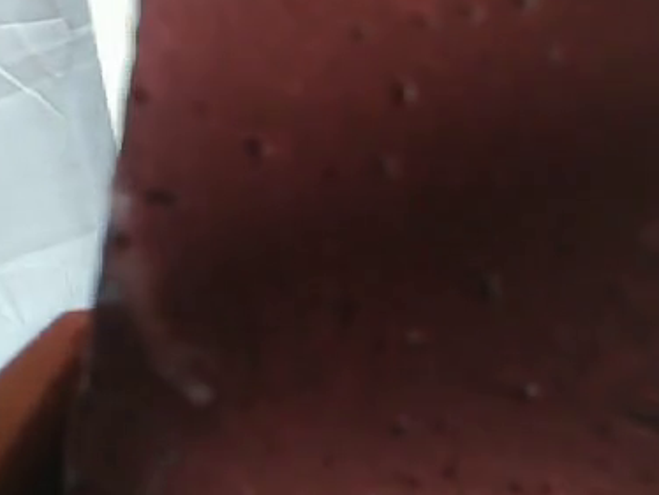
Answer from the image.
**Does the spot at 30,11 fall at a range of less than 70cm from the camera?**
yes

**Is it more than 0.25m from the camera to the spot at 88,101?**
yes

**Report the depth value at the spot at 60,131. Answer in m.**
0.600

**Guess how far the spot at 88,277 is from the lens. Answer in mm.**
631

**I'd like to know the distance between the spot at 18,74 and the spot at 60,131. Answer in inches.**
1.9

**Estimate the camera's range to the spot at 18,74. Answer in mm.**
574

